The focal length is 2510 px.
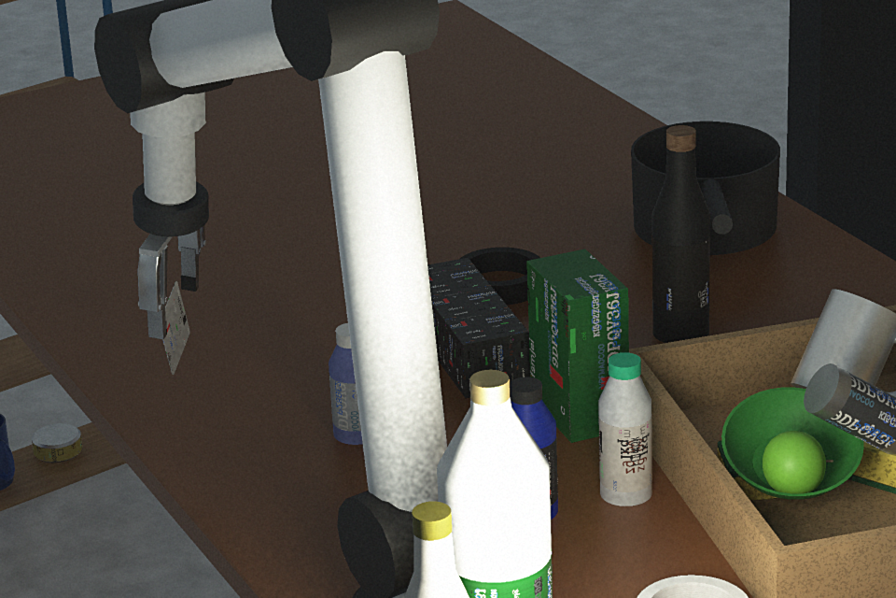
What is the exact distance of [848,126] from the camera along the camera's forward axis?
417.7 centimetres

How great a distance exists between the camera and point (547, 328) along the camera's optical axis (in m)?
2.458

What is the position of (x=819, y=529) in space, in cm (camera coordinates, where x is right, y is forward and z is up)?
(34.0, 229.2, -21.0)

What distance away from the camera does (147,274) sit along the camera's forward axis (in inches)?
91.45

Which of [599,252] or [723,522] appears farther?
[599,252]

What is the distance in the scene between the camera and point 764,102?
5.699 meters

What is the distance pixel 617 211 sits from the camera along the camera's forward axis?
2950 mm

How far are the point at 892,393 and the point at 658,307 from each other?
0.327m

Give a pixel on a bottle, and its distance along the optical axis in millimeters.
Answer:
(497, 497), 1921 millimeters

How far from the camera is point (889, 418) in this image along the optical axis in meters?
2.267

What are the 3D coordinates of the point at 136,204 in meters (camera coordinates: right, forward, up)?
(-0.290, 2.337, 0.088)

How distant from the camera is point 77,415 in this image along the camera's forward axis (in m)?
4.495

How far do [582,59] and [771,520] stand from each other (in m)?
3.764

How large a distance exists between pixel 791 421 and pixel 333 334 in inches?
22.32

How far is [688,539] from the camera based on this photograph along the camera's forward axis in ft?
7.518

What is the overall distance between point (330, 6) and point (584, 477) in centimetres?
67.2

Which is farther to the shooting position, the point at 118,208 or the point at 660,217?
the point at 118,208

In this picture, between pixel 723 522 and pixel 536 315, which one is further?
pixel 536 315
